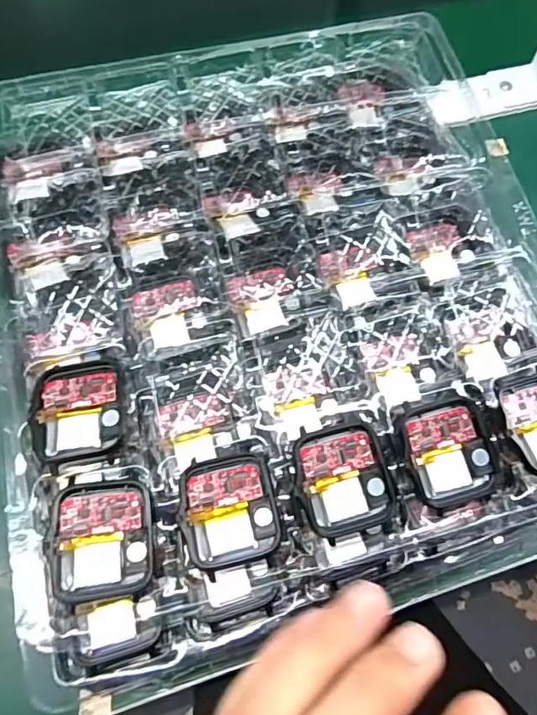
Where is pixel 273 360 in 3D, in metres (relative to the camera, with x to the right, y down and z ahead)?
(0.002, 0.001, 0.243)

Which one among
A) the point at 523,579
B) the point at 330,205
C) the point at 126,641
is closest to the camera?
the point at 126,641

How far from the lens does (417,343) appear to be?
24.6cm

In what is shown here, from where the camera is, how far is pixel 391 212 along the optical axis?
0.27 metres

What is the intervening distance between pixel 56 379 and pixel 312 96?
8.24 inches

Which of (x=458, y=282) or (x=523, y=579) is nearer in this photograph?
(x=458, y=282)

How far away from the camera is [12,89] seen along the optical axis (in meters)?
0.30

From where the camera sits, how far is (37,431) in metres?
0.23

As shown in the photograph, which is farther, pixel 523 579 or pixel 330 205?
pixel 523 579

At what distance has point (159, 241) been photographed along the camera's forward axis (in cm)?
28.2

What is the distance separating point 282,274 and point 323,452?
92 millimetres

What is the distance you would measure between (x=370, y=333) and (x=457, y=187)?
100 mm

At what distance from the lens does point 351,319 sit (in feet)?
0.82

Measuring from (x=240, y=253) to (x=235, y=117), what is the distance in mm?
88

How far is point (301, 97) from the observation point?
30.0cm

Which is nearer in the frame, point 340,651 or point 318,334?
point 340,651

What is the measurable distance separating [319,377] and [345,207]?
0.311 feet

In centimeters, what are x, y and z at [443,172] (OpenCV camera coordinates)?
(9.5, -10.1, 28.0)

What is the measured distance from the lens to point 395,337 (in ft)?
0.81

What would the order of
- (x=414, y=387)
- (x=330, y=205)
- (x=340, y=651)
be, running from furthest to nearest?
(x=330, y=205) > (x=414, y=387) > (x=340, y=651)

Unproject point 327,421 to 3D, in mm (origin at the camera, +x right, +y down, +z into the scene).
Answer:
(27, 29, 244)

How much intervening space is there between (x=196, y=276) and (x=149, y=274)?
0.075 feet

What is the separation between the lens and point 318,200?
0.28 m
